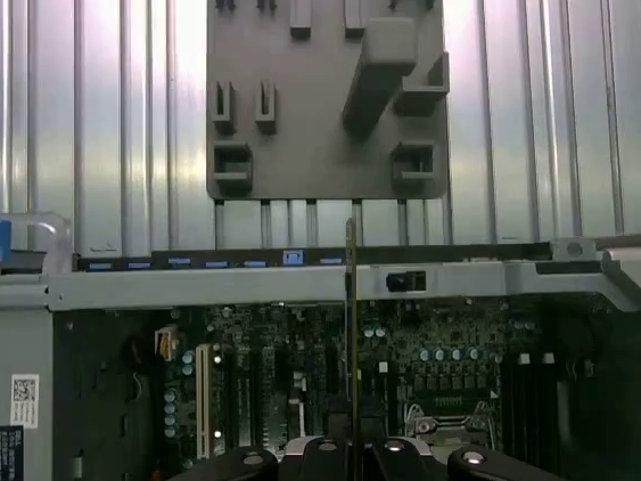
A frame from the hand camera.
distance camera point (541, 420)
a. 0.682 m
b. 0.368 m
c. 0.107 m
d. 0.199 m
b.
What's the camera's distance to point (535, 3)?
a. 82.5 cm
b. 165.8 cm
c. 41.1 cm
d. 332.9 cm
c.
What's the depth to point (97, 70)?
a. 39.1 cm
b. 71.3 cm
a.
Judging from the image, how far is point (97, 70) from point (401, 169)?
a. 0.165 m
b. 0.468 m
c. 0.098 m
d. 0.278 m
d.
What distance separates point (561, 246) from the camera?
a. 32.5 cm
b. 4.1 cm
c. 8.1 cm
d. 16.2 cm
a.
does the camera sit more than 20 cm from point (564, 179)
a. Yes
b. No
a.
